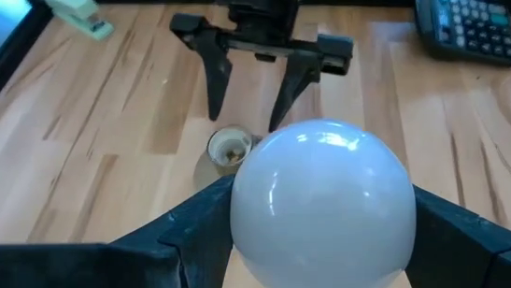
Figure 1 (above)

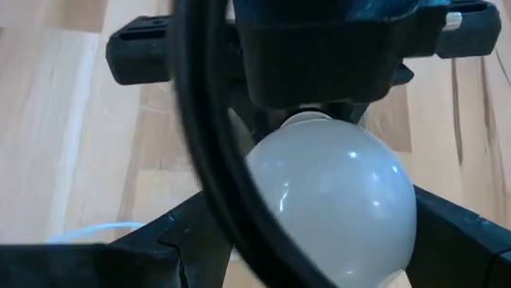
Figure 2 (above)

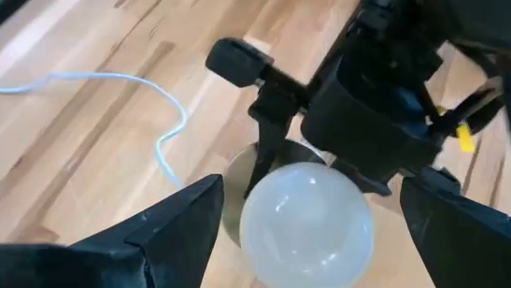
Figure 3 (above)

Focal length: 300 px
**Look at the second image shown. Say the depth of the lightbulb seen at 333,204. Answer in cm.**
That's 7.7 cm.

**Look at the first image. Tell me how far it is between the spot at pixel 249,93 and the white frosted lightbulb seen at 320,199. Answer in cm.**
About 32.6 cm.

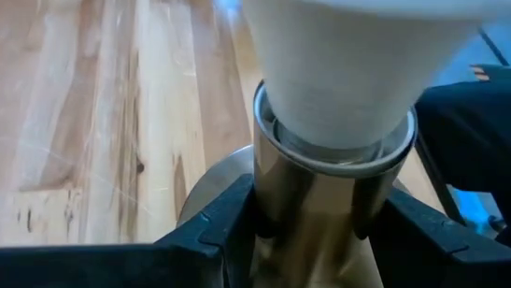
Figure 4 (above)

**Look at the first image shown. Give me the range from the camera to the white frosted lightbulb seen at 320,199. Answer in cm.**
8.1 cm.

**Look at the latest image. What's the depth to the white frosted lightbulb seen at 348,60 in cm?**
The depth is 4.7 cm.

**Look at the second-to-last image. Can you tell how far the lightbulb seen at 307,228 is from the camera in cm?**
Approximately 13.5 cm.

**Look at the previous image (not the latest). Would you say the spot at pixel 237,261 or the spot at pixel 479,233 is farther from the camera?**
Farther: the spot at pixel 237,261

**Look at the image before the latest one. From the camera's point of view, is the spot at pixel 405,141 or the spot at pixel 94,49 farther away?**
That would be the spot at pixel 94,49.

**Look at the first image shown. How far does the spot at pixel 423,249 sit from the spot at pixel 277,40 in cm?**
approx 25.0 cm

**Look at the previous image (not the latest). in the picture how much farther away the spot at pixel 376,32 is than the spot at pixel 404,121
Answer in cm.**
Roughly 2.9 cm farther from the camera.

